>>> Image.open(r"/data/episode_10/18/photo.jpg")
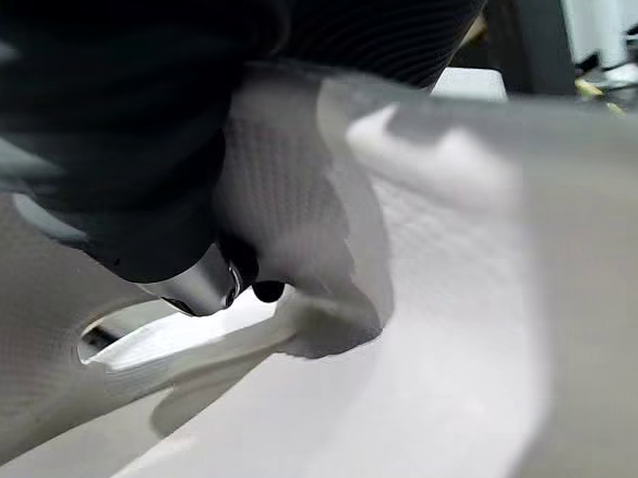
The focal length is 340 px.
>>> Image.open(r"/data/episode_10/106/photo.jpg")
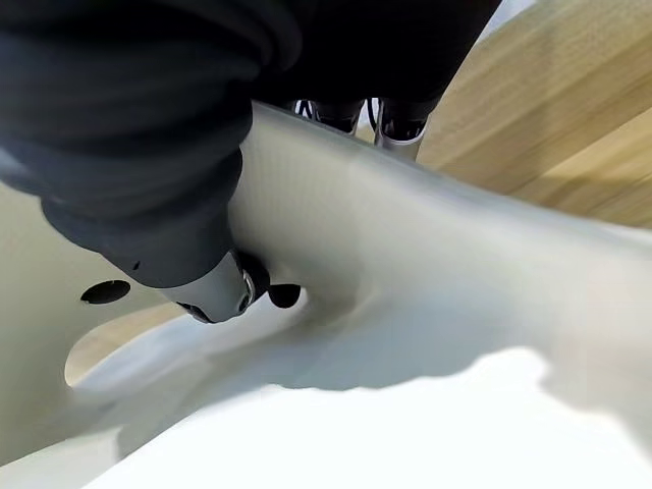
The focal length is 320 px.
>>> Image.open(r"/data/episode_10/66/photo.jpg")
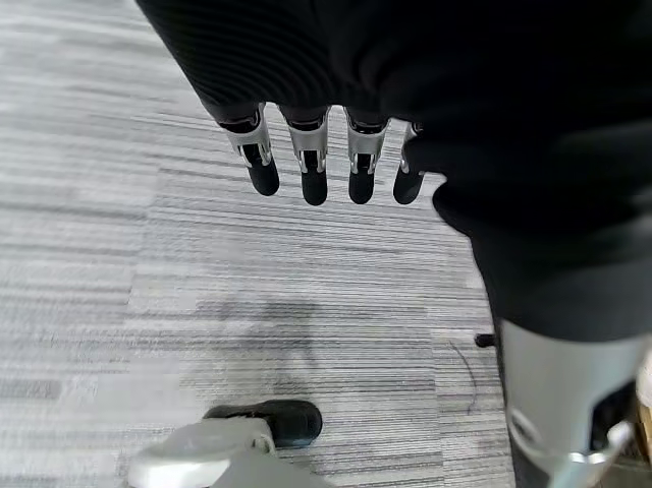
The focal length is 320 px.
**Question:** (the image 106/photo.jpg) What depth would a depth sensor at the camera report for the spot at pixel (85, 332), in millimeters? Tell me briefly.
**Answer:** 121 mm or so.

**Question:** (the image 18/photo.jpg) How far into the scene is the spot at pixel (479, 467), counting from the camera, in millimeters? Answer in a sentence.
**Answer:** The camera is 72 mm from the spot at pixel (479, 467).

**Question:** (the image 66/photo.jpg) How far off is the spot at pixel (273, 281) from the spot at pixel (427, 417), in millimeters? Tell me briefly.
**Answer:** 364 mm or so.

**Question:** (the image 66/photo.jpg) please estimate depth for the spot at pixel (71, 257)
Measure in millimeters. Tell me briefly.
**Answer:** Roughly 534 mm from the viewpoint.

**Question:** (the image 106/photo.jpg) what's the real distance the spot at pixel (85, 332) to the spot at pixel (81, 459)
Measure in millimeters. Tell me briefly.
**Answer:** 47 mm

